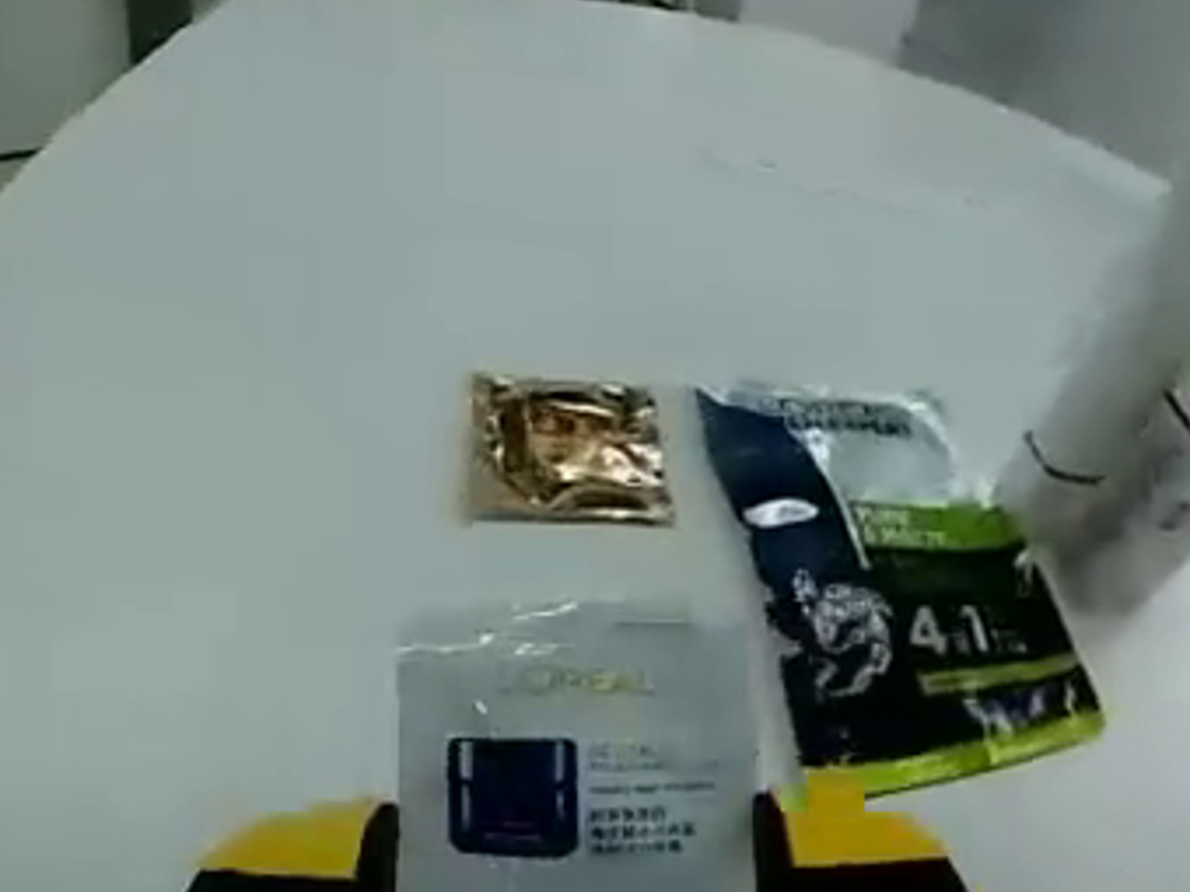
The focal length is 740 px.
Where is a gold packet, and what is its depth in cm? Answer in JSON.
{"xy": [568, 446], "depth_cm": 24.0}
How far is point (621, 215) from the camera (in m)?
0.366
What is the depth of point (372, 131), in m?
0.409
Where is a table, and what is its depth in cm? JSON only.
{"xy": [110, 456], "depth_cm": 20.7}
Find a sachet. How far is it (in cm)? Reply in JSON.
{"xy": [572, 771], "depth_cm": 10.9}
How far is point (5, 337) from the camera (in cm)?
23.8
